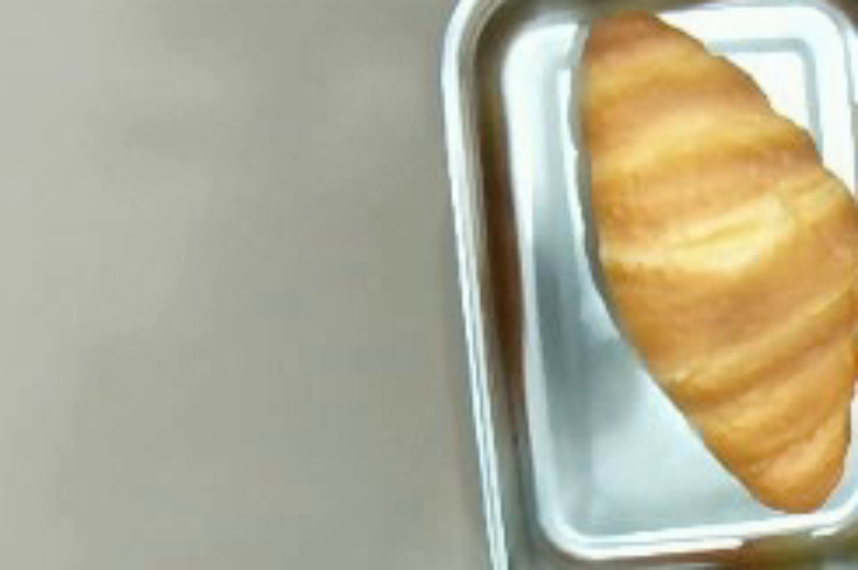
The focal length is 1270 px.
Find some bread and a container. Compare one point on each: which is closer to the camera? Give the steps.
Bread: pixel (733, 253), depth ~ 31.4 cm
Container: pixel (632, 550), depth ~ 38.5 cm
Depths: 31.4 < 38.5
Closer: bread
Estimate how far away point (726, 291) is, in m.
0.32
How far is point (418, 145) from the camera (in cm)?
35.9
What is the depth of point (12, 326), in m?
0.38
